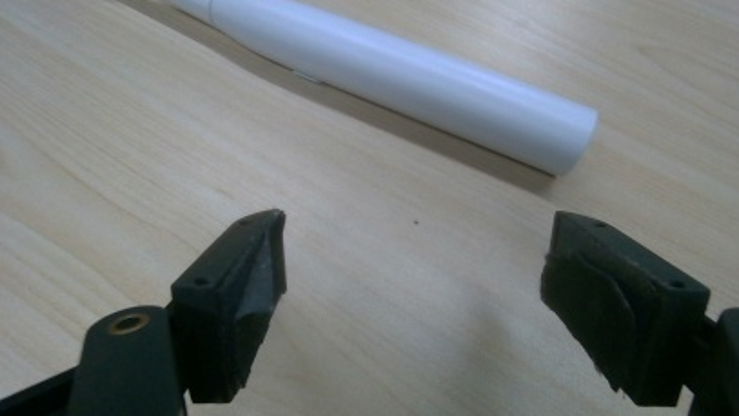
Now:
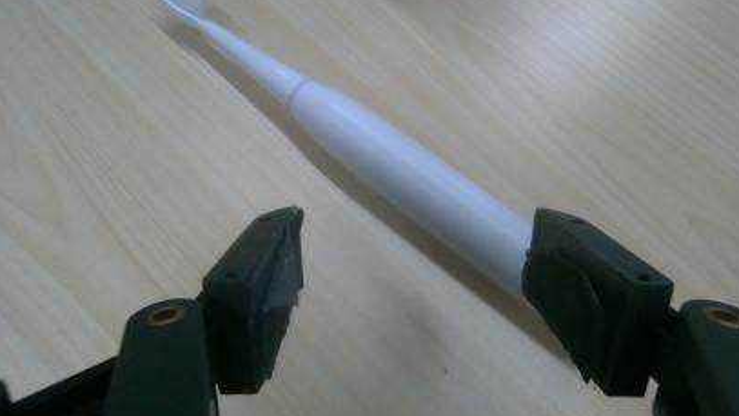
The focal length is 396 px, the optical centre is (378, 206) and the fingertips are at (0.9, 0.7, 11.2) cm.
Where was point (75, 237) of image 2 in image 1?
[18, 175]
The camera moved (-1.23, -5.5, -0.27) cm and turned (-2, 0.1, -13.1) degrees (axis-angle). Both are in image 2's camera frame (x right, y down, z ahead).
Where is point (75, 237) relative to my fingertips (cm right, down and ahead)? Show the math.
In image 1: (18, 175)
Lens distortion: small
With the camera's turn undone = (18, 175) rotated by (2, -0.1, 13.1) degrees = (32, 79)
Disparity in y = 79 - 237 = -158 px
Pixels from centre = 79 - 206 = -127 px
Depth = (focal length * move down - pixels from centre * move ahead) / disparity = (396 * (-5.5) - (-127) * (-0.27)) / (-158) = (-2178 - 34.29) / (-158) = -2212.29 / (-158) = 14.0 cm
Right of the camera = (x - centre x) * depth / focal length = (75 - 378) * 14.0 / 396 = -10.7 cm
Down from the camera = (y - centre y) * depth / focal length = (237 - 206) * 14.0 / 396 = 1.1 cm
Offset = (right, down, depth) - fingertips = (-10.7, 1.1, 14.0) - (0.9, 0.7, 11.2) = (-11.6, 0.4, 2.8) cm
Between the fingers? no
